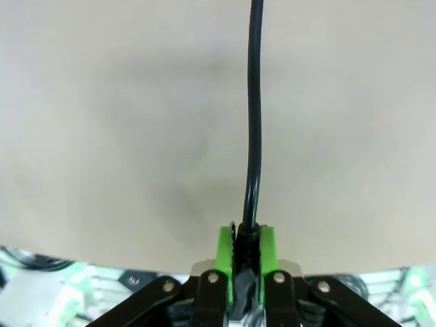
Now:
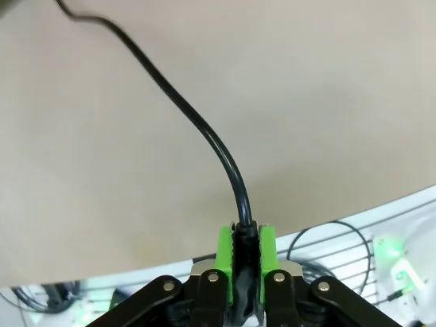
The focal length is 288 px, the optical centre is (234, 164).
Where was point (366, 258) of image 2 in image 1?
[394, 281]
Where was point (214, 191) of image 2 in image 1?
[380, 213]
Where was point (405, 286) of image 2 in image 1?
[417, 314]
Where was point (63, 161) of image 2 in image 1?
[197, 111]
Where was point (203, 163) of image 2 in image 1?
[386, 182]
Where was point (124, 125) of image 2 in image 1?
[324, 103]
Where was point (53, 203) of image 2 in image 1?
[147, 164]
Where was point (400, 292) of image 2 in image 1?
[413, 318]
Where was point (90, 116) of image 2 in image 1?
[277, 68]
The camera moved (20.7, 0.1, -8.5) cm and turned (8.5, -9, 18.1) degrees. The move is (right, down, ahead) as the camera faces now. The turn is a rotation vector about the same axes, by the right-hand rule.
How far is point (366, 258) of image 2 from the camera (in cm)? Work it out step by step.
Same point in image 1: (394, 281)
Lens distortion: too large to triangulate
Estimated depth ~ 45.6 cm
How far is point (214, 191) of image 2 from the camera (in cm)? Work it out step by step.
Same point in image 1: (380, 213)
Lens distortion: too large to triangulate
Estimated depth ~ 29.8 cm
